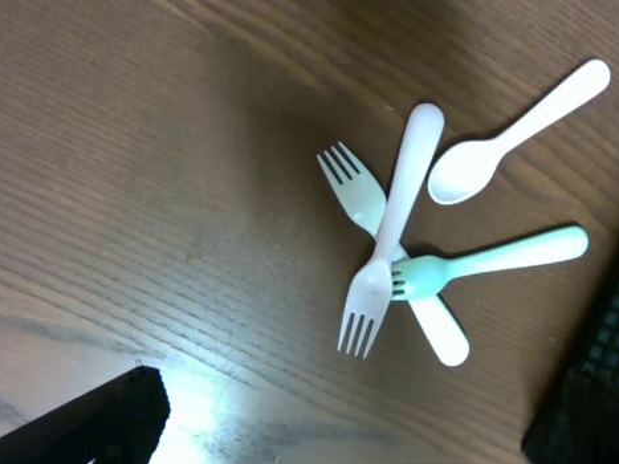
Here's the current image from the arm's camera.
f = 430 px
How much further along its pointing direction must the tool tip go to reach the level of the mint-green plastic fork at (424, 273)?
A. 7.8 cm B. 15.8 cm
B
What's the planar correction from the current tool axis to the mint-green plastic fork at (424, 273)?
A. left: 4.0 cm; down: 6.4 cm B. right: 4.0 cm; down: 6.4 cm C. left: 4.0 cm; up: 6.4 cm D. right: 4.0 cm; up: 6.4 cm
B
